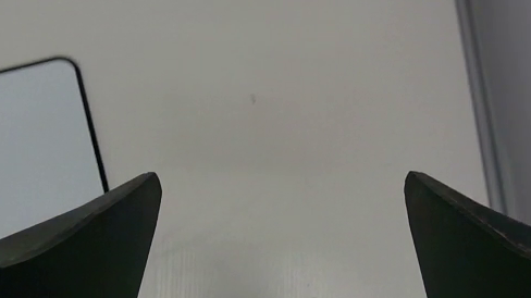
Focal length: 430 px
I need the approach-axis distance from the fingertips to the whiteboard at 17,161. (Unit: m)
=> about 0.189 metres
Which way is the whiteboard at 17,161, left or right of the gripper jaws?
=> left
